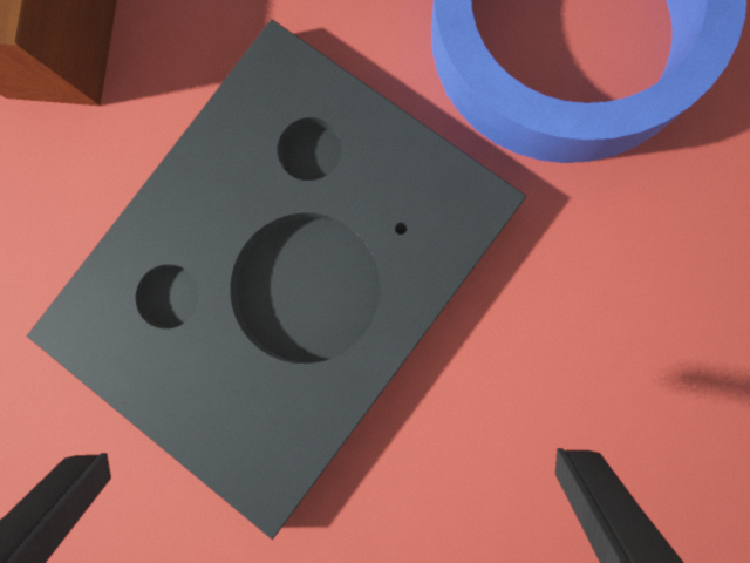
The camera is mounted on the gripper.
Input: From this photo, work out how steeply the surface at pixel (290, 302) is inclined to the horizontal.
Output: about 0 deg
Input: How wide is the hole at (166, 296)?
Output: about 1 in
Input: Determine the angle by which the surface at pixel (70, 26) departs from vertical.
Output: about 0 deg
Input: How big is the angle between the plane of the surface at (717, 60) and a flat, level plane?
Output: about 0 deg
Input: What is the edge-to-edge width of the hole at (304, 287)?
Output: about 2 in
